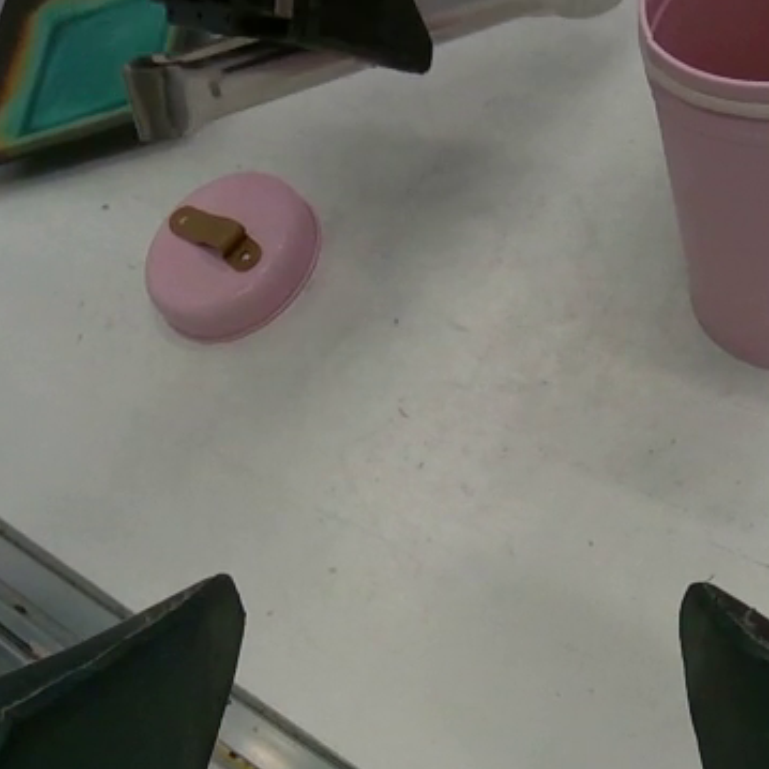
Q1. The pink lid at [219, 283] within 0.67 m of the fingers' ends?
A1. Yes.

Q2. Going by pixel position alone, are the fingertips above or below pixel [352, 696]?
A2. Above.

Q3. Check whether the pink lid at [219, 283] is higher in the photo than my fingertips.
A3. Yes.

